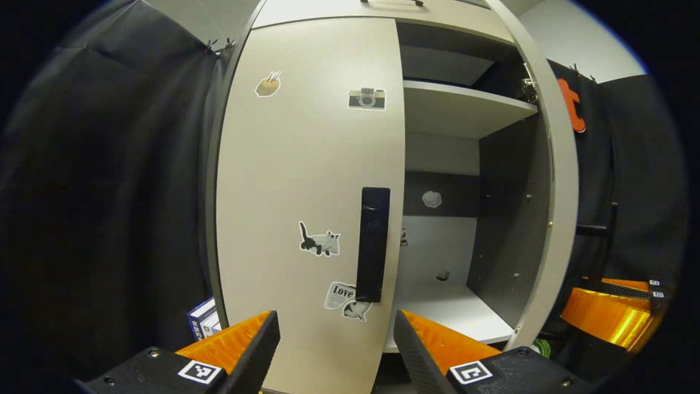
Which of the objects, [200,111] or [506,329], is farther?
[200,111]

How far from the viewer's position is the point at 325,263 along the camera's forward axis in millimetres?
278

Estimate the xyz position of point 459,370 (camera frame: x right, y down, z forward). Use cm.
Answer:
(4.4, 7.4, 6.0)

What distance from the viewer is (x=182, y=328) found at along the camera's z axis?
537mm

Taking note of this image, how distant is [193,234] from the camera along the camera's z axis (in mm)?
704

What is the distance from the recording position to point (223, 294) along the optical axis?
0.956ft

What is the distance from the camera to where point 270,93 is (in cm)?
28.3

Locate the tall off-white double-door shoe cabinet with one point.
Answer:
(339, 8)

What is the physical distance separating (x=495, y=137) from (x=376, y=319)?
480 mm

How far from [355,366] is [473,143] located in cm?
60.3

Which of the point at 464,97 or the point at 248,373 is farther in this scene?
the point at 464,97

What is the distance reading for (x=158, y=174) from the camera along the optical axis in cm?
54.3

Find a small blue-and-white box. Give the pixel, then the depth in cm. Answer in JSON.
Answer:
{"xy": [201, 318], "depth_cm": 39.2}

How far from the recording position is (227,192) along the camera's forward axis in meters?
0.289

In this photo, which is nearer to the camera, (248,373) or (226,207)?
(248,373)

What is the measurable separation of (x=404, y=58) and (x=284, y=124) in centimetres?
36.1

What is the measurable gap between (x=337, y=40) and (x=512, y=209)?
44.9 centimetres

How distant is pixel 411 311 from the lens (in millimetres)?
419

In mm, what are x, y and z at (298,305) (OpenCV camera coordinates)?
(-69, 167, 283)
